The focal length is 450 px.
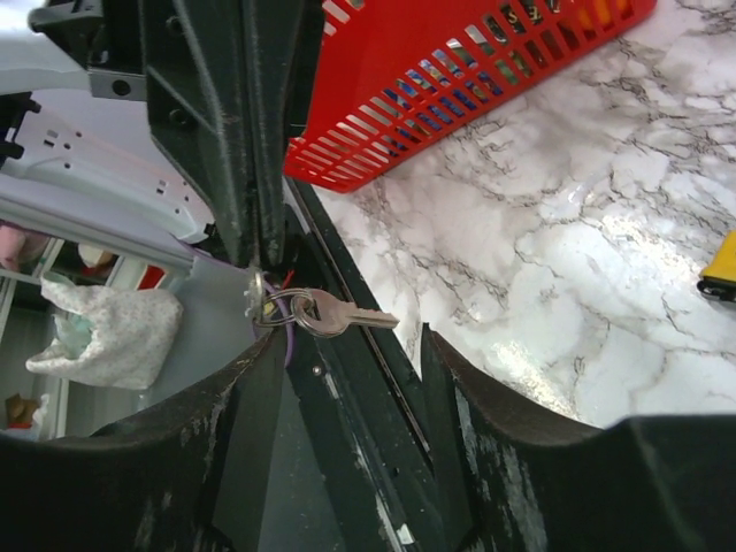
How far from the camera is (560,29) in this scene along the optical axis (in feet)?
1.23

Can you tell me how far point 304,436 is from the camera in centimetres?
52.1

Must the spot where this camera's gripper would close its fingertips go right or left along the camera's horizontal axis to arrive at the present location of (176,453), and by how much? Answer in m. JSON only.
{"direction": "left", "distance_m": 0.021}

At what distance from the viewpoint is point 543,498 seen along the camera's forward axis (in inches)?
1.94

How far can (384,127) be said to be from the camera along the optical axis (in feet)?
1.55

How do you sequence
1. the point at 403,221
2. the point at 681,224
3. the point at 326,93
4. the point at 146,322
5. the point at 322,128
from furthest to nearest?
the point at 146,322 > the point at 403,221 > the point at 322,128 > the point at 326,93 > the point at 681,224

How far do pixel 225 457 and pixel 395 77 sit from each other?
0.39 meters

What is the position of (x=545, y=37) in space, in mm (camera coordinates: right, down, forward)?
(149, -206, 382)

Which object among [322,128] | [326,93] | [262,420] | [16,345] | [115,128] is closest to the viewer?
[262,420]

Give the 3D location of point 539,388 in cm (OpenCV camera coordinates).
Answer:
(13.2, 8.6, 35.1)

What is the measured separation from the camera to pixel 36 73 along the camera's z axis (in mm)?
273

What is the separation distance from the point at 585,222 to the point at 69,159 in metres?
0.46

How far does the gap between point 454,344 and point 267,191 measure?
0.33 metres

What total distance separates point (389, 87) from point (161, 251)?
0.60 m

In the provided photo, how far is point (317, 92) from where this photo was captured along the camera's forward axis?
0.42 m

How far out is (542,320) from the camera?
14.38 inches

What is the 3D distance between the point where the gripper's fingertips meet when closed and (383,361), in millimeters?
335

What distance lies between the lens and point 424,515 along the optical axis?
389 millimetres

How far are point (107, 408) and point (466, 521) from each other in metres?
2.78

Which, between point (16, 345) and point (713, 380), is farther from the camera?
point (16, 345)

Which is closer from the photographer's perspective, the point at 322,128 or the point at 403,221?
the point at 322,128

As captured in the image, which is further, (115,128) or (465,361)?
(115,128)

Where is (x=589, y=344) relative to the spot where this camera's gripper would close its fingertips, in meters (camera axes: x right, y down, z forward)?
(0.169, 0.030, 0.186)

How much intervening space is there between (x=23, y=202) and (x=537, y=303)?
73.1 cm

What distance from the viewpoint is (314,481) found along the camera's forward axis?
489mm

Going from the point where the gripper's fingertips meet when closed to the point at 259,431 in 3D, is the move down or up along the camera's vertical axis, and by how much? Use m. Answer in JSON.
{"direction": "down", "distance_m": 0.018}

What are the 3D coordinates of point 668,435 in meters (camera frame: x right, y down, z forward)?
(0.022, 0.012, 0.033)
